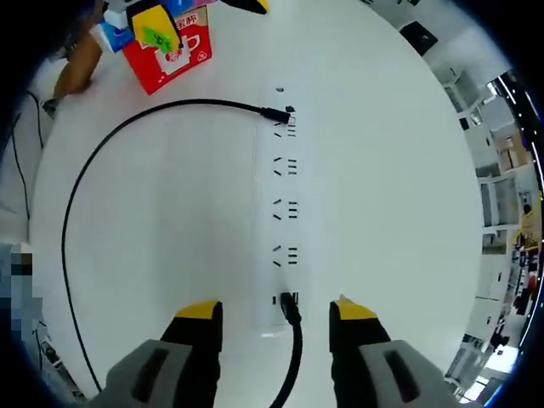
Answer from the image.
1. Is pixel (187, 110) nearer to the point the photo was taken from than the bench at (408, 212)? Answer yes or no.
yes
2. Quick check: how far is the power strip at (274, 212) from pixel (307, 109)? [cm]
12.9
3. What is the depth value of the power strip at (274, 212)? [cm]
16.6
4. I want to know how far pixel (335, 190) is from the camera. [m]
0.176
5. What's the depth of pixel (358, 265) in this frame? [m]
0.173
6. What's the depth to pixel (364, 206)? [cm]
18.0
